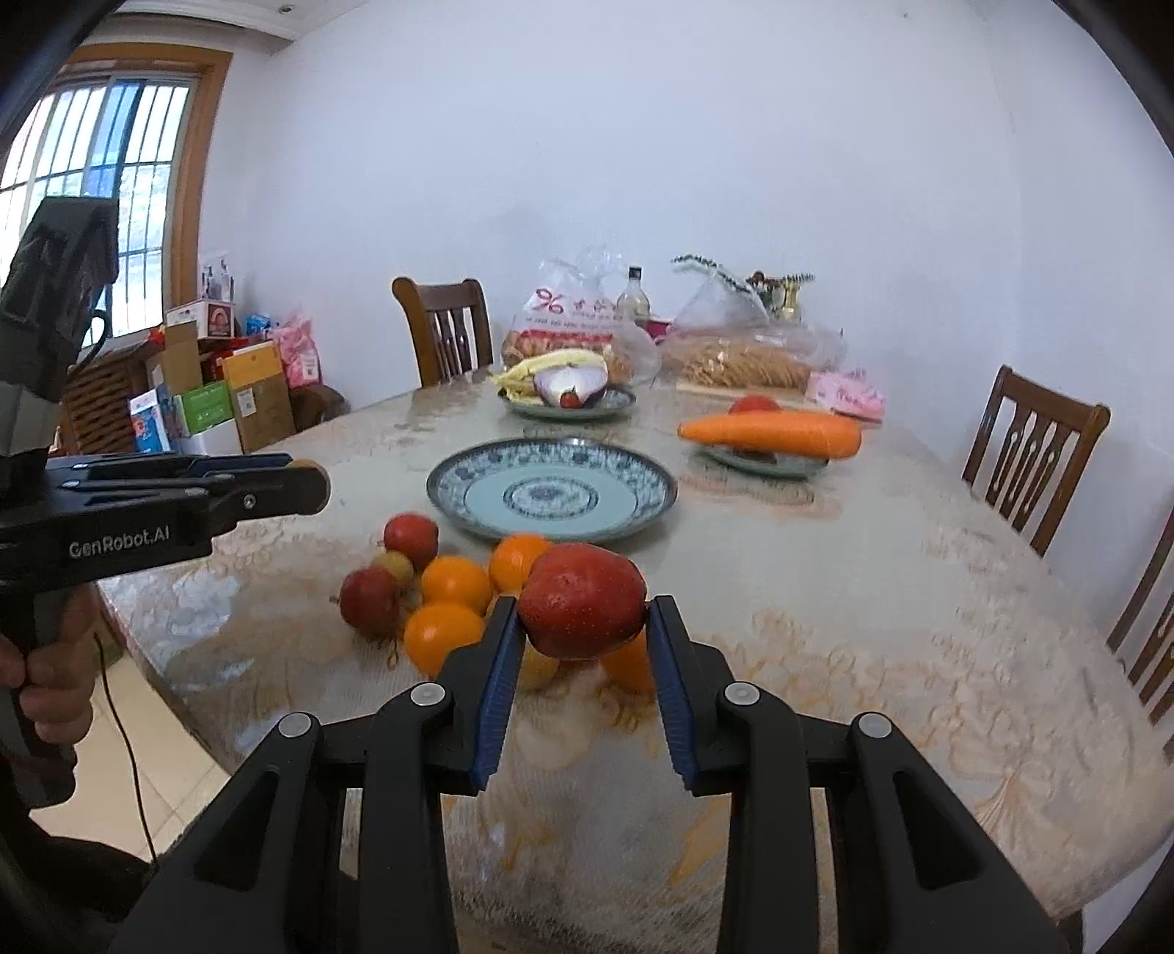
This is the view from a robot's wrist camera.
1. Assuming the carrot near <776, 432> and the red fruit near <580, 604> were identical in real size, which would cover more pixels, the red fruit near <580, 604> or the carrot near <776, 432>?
The red fruit.
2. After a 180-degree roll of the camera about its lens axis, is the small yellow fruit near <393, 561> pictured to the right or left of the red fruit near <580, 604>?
Right.
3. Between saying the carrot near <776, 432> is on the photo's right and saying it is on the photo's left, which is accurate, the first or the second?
The first.
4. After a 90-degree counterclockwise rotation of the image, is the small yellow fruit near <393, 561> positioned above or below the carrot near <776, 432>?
Below.
